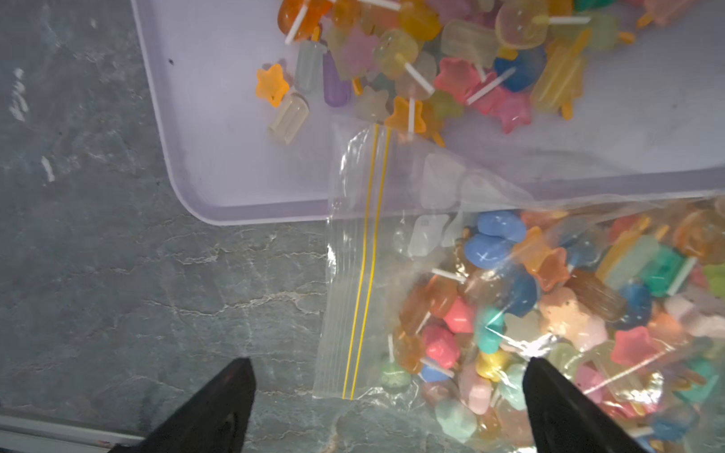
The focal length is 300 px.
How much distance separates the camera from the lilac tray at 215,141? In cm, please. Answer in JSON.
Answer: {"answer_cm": 20.7}
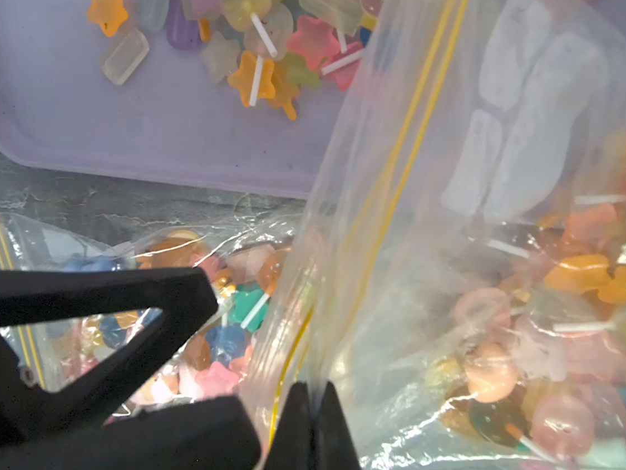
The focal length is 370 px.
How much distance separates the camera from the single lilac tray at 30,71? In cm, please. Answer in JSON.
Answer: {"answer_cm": 19.7}
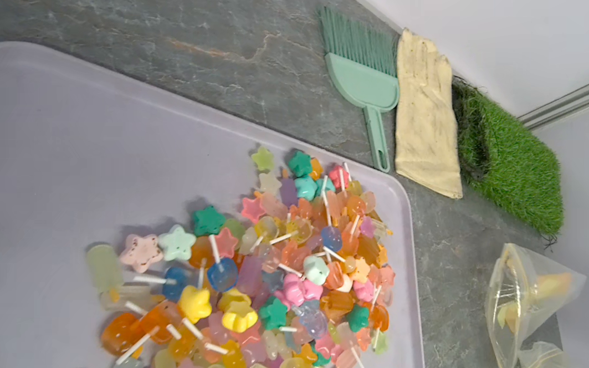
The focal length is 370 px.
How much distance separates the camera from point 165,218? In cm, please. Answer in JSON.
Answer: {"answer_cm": 28.5}
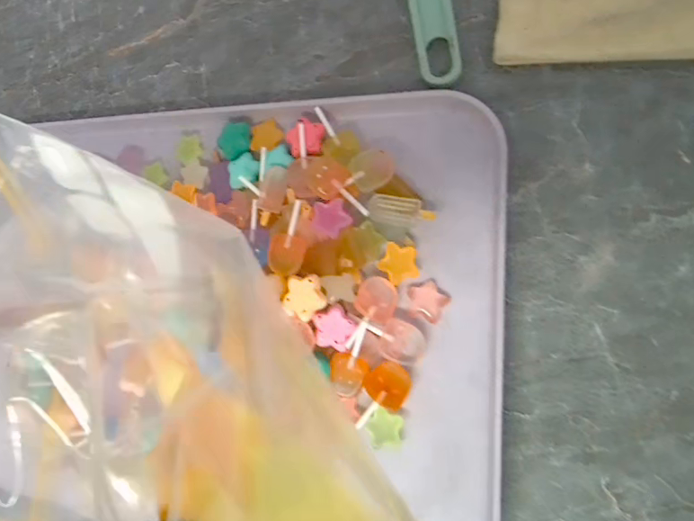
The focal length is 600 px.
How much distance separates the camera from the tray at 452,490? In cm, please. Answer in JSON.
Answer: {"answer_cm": 34.2}
